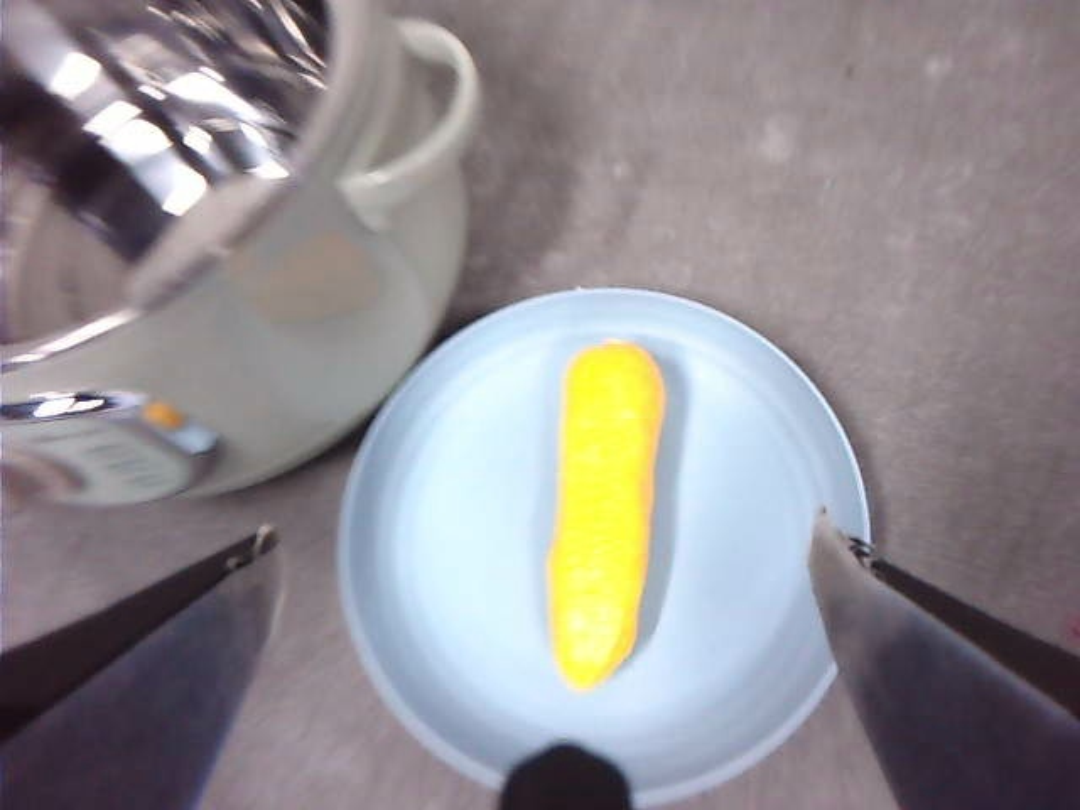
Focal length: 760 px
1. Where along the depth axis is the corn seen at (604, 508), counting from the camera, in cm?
Approximately 27.4 cm.
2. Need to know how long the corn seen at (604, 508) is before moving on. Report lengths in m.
It's about 0.128 m long.
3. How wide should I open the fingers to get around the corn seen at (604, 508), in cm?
Something like 3.6 cm.
